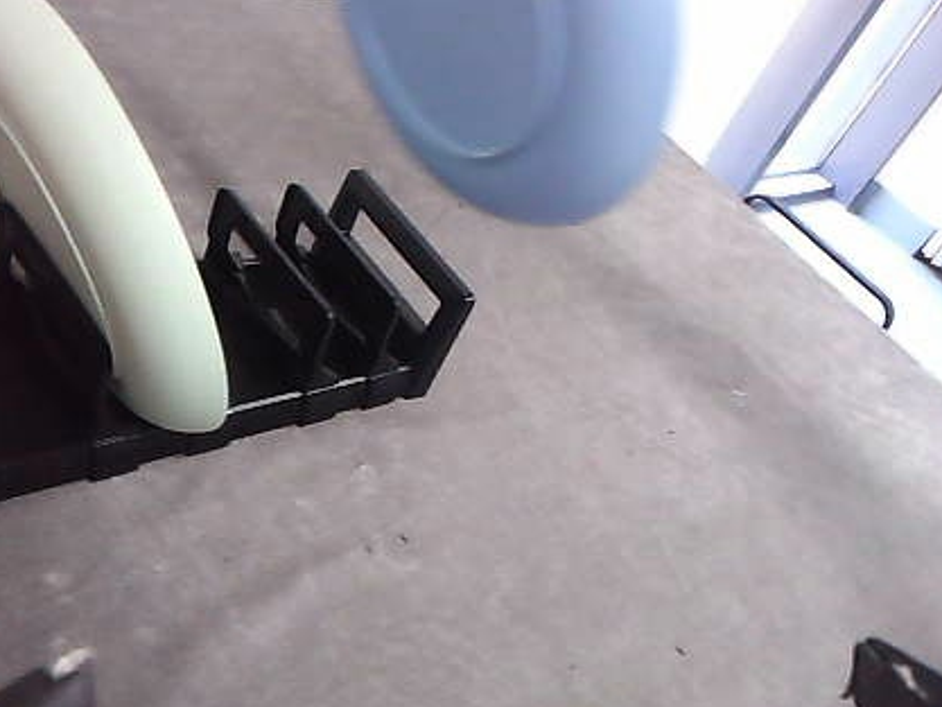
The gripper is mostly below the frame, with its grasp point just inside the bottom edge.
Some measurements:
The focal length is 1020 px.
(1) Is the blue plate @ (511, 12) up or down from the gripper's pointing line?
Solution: You'd move up.
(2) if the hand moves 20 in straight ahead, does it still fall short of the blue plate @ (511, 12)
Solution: No.
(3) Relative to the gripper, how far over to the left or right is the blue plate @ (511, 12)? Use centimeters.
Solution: Close to 1.1 cm right.
